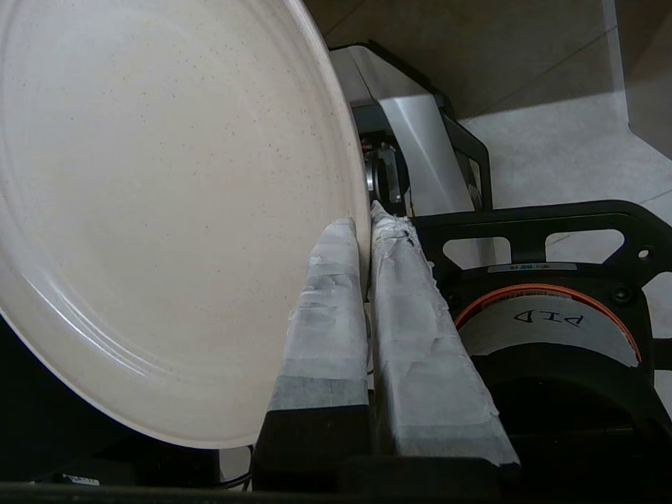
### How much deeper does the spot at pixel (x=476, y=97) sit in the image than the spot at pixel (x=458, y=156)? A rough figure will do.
6 inches.

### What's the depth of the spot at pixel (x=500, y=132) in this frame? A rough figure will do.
39 inches.

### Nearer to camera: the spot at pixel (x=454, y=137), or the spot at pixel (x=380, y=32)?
The spot at pixel (x=454, y=137).

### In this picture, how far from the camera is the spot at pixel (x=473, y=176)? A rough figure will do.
32 inches.

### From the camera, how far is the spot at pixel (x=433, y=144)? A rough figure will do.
31 inches.

